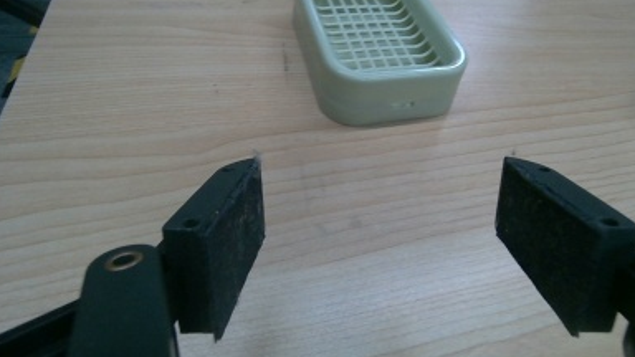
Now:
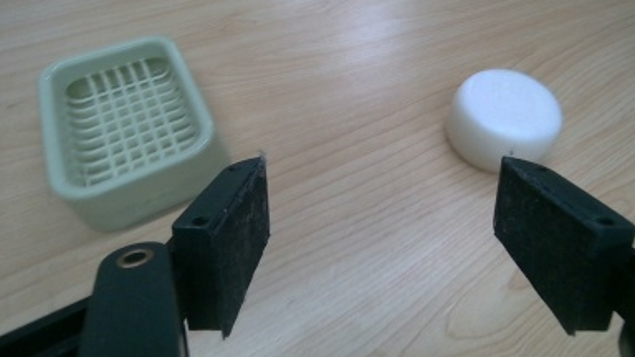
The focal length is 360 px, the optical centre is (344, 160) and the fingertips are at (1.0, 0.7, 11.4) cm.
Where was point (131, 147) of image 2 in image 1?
[373, 56]
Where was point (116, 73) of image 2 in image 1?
out of view
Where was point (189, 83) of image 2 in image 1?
[434, 13]
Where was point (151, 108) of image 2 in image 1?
[385, 29]
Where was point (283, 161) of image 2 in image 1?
[501, 110]
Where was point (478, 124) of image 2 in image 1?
out of view
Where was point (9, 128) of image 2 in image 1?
[245, 18]
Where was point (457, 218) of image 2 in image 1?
out of view
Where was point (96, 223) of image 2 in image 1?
[336, 114]
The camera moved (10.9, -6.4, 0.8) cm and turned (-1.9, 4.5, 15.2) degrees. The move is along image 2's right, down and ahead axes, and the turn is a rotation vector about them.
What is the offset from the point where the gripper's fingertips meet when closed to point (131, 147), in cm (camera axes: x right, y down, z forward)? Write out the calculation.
Match in image 1: (373, 56)
Lens distortion: small
With the camera's turn undone = (373, 56) rotated by (1.9, -4.5, -15.2) degrees = (315, 43)
Shift in x = 315 - 131 = 184 px
Pixels from centre = 315 - 344 = -29 px
Depth = (focal length · move right - pixels from centre · move ahead) / shift = (360 · 10.9 - (-29) · 0.8) / 184 = (3924 - (-23.2)) / 184 = 3947.2 / 184 = 21.5 cm
Right of the camera = (x - centre x) · depth / focal length = (131 - 344) · 21.5 / 360 = -12.7 cm
Down from the camera = (y - centre y) · depth / focal length = (147 - 160) · 21.5 / 360 = -0.8 cm
Offset = (right, down, depth) - fingertips = (-12.7, -0.8, 21.5) - (1.0, 0.7, 11.4) = (-13.7, -1.5, 10.1) cm
Is that point where the fingertips would close? no
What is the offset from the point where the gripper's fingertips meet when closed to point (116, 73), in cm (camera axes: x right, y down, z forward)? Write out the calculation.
Match in image 1: out of view, so can't triangulate
Depth by eye ≈ 24.7 cm
Right of the camera ≈ -15.8 cm
Down from the camera ≈ -6.0 cm
Offset = (right, down, depth) - fingertips = (-15.8, -6.0, 24.7) - (1.0, 0.7, 11.4) = (-16.8, -6.7, 13.3) cm
Is that point where the fingertips would close? no
